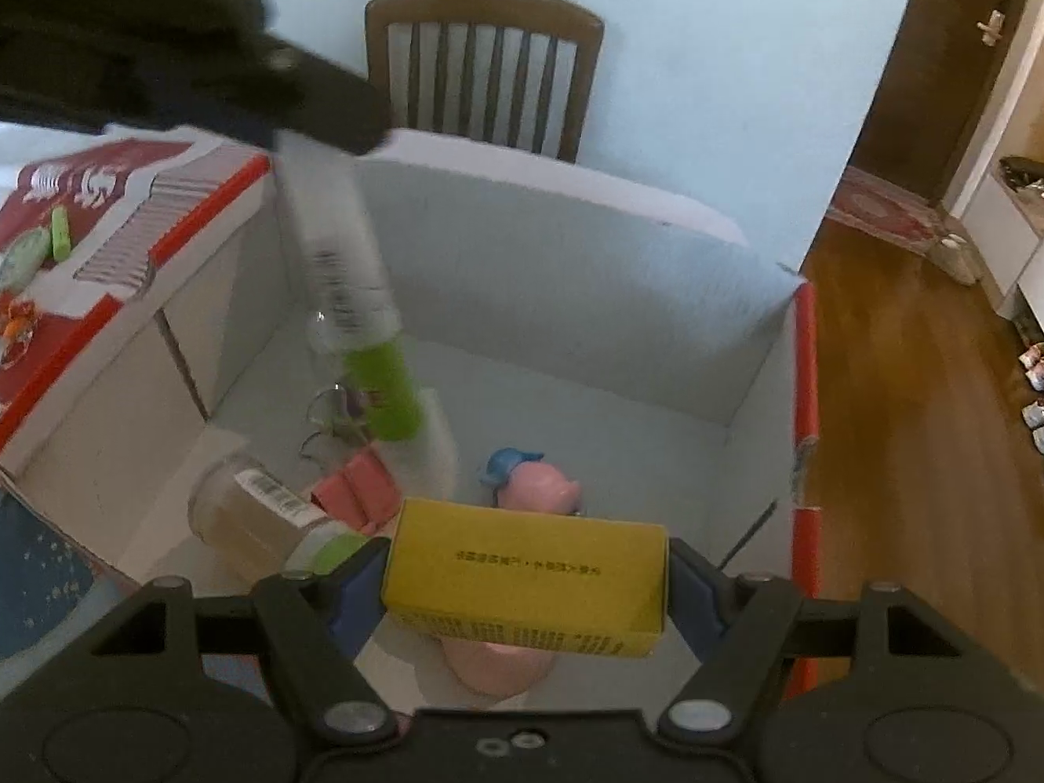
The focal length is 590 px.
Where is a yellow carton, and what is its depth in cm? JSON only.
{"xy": [527, 568], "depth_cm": 11.9}
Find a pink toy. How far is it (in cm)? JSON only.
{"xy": [543, 493], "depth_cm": 24.2}
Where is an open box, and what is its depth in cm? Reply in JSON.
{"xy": [621, 285], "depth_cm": 27.5}
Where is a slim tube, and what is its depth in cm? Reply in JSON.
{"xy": [354, 317], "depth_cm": 14.6}
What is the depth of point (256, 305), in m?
0.302
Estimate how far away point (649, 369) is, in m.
0.306
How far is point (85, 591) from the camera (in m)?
0.219
